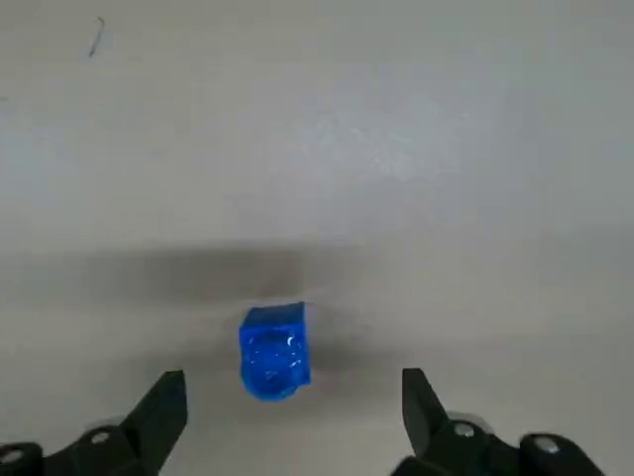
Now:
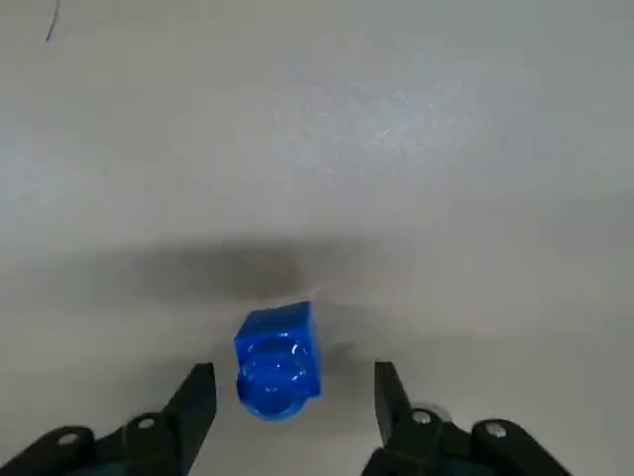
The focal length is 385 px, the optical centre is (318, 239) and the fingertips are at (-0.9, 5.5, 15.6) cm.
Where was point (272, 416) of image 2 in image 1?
[271, 396]
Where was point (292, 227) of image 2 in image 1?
[294, 236]
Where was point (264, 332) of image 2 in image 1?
[265, 326]
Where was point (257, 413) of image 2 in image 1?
[256, 393]
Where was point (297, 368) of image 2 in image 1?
[293, 357]
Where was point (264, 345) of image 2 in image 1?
[265, 337]
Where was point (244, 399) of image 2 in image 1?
[246, 380]
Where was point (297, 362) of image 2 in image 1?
[293, 353]
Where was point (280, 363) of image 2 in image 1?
[279, 352]
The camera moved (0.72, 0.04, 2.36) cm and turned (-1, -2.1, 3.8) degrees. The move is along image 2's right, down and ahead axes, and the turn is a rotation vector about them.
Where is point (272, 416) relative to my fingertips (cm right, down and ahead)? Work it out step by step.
In image 1: (271, 396)
Lens distortion: small
With the camera's turn undone = (271, 396) rotated by (1, 2.1, -3.8) degrees = (296, 390)
Parallax in y = 390 - 416 = -26 px
Pixels from centre = 390 - 239 = 151 px
Depth = (focal length * move down - pixels from centre * move ahead) / parallax = (385 * 0.04 - 151 * 2.36) / (-26) = (15.4 - 356.36) / (-26) = -340.96 / (-26) = 13.1 cm
Right of the camera = (x - centre x) * depth / focal length = (272 - 318) * 13.1 / 385 = -1.6 cm
Down from the camera = (y - centre y) * depth / focal length = (416 - 239) * 13.1 / 385 = 6.0 cm
Offset = (right, down, depth) - fingertips = (-1.6, 6.0, 13.1) - (-0.9, 5.5, 15.6) = (-0.7, 0.5, -2.5) cm
Is that point where the fingertips would close? maybe
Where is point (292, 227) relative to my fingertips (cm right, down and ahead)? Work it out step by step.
In image 1: (294, 236)
Lens distortion: small
With the camera's turn undone = (294, 236) rotated by (1, 2.1, -3.8) degrees = (308, 230)
Parallax in x = 308 - 292 = 16 px
Pixels from centre = 308 - 318 = -10 px
Depth = (focal length * move right - pixels from centre * move ahead) / parallax = (385 * 0.72 - (-10) * 2.36) / 16 = (277.2 - (-23.6)) / 16 = 300.8 / 16 = 18.8 cm
Right of the camera = (x - centre x) * depth / focal length = (292 - 318) * 18.8 / 385 = -1.3 cm
Down from the camera = (y - centre y) * depth / focal length = (227 - 239) * 18.8 / 385 = -0.6 cm
Offset = (right, down, depth) - fingertips = (-1.3, -0.6, 18.8) - (-0.9, 5.5, 15.6) = (-0.4, -6.1, 3.2) cm
Is that point where the fingertips would close? no
